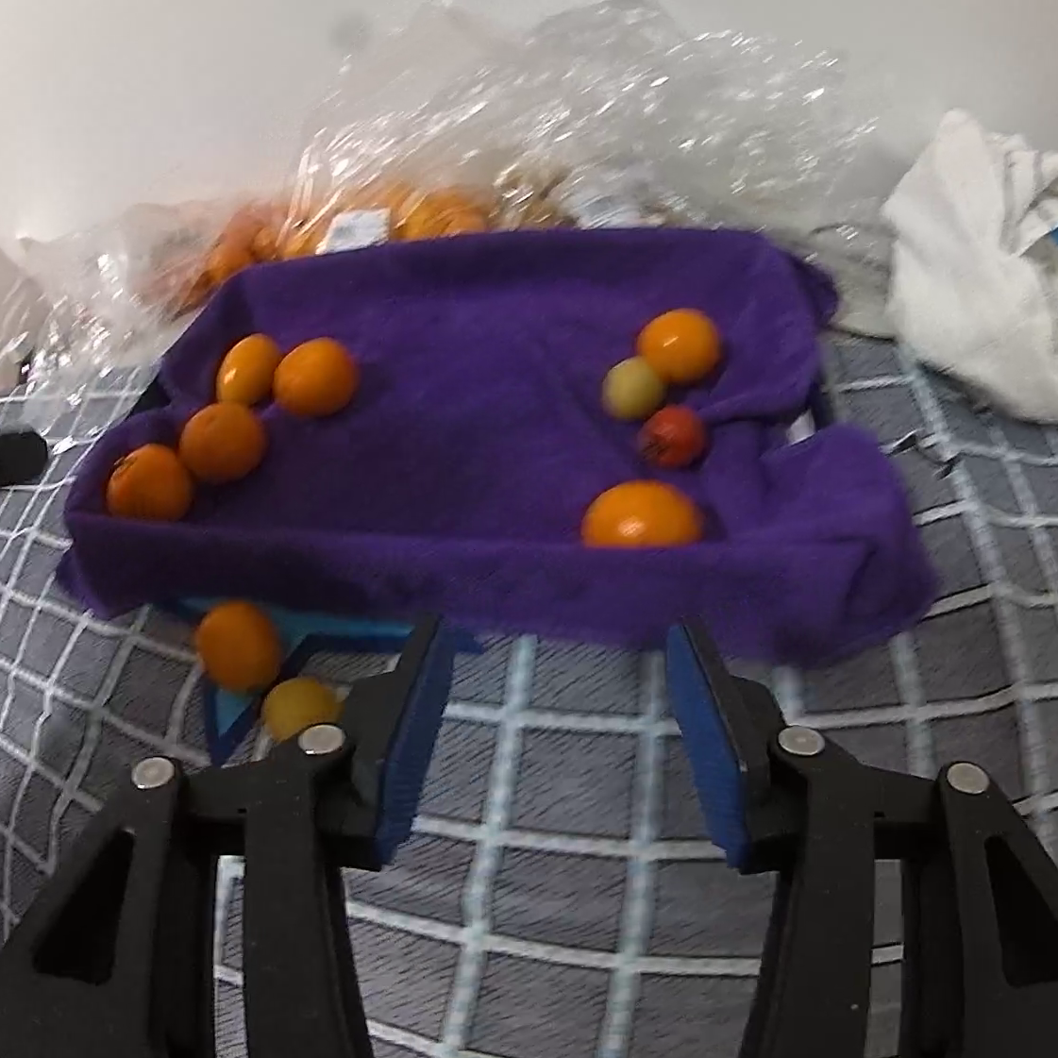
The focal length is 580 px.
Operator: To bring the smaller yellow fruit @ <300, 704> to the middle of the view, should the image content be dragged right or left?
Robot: Right
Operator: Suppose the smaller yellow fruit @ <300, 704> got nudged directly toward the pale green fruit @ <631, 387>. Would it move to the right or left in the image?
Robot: Right
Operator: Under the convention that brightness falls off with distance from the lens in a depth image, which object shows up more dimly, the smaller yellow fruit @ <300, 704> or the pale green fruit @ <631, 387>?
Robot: The pale green fruit
